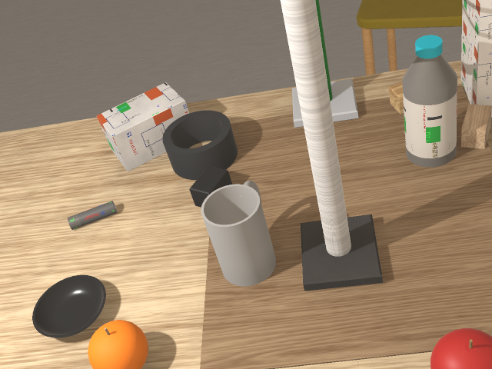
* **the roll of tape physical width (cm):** 9.5
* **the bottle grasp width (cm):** 6.2
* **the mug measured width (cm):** 6.4
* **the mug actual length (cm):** 11.8
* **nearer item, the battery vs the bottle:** bottle
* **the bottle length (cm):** 17.0
